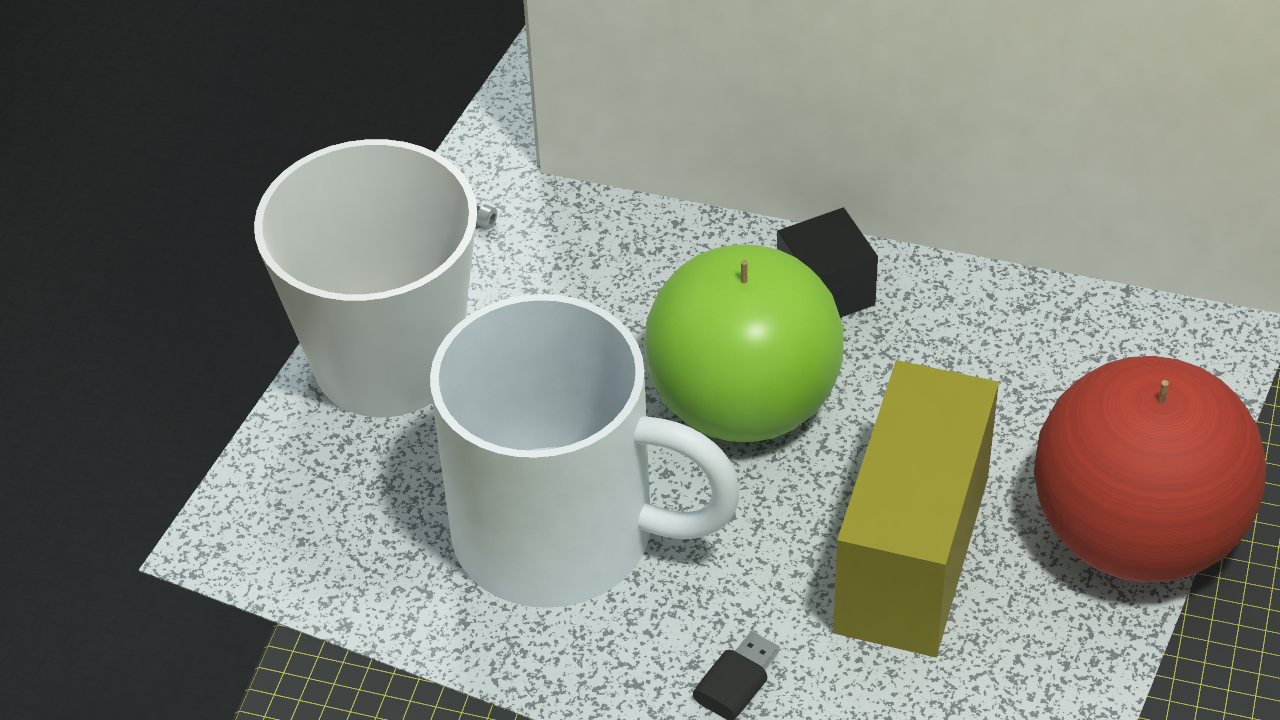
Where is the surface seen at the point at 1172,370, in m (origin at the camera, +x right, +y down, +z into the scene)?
(0.189, 0.004, 0.951)

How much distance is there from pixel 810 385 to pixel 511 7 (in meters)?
1.378

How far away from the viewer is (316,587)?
0.990 meters

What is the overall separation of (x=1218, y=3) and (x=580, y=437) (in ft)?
0.934

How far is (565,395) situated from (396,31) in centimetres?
135.0

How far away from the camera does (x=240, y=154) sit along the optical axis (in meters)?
2.213

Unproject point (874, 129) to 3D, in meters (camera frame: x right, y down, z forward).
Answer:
(0.092, -0.091, 1.053)

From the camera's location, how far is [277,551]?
1.002 meters

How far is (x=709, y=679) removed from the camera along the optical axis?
3.111 ft

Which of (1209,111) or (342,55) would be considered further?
(342,55)

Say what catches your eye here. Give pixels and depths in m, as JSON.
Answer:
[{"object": "cup", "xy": [370, 246], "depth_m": 1.056}]

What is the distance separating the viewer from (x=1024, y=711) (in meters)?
0.946

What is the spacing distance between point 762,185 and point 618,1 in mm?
105

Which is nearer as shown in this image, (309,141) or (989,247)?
(989,247)

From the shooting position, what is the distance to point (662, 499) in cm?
101.3

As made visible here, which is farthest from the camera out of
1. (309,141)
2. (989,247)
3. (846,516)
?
(309,141)

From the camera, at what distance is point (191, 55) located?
229.3cm

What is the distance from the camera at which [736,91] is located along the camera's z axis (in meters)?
1.059
